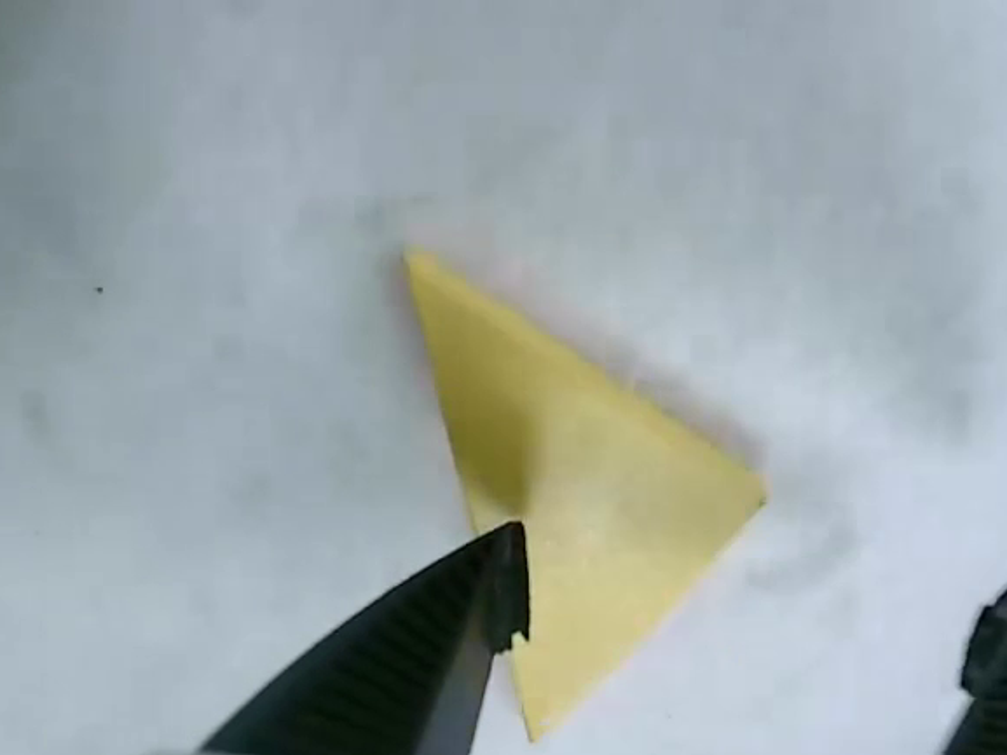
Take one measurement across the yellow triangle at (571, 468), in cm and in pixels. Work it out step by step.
Actual size: about 4.1 cm
Edges: (466, 497), (695, 435)
Size in the image = sqrt((695 - 466)^2 + (497 - 435)^2) = 237 px
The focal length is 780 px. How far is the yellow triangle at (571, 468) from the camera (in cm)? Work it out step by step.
Distance from the camera = focal length * actual size / size in the image = 780 * 4.1 / 237 = 13.5 cm
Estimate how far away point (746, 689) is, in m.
0.16
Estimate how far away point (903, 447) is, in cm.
13.5
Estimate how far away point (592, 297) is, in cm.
12.4
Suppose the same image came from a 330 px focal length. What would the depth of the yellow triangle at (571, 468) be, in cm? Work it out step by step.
Distance from the camera = focal length * actual size / size in the image = 330 * 4.1 / 237 = 5.7 cm
